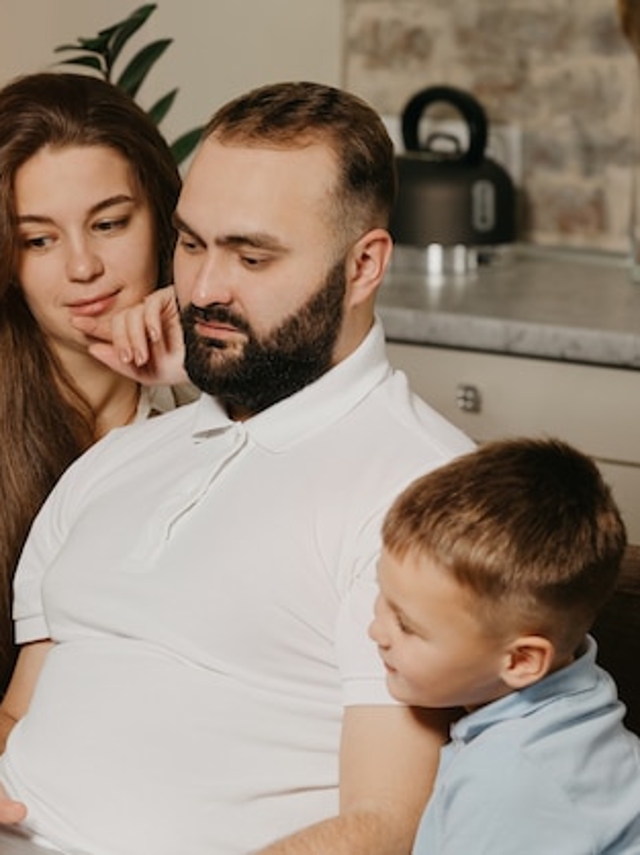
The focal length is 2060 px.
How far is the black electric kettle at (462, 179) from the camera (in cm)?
364.8
